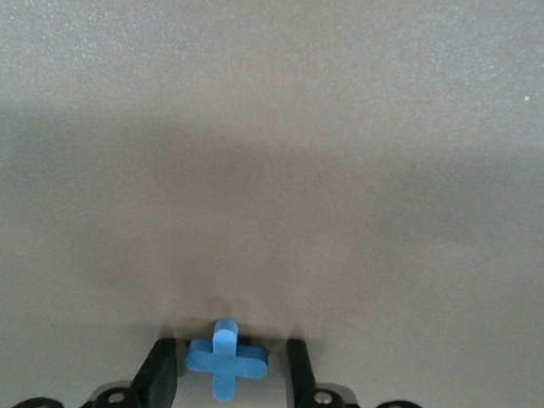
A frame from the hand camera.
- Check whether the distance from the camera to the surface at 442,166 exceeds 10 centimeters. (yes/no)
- Yes.
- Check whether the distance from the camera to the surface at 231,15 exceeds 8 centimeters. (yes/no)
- Yes.
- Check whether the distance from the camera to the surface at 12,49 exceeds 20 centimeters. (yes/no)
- No.
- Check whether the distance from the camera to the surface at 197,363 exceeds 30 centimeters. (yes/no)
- No.
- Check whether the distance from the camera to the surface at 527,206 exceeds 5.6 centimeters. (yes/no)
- Yes.
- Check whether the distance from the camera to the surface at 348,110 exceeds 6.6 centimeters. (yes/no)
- Yes.
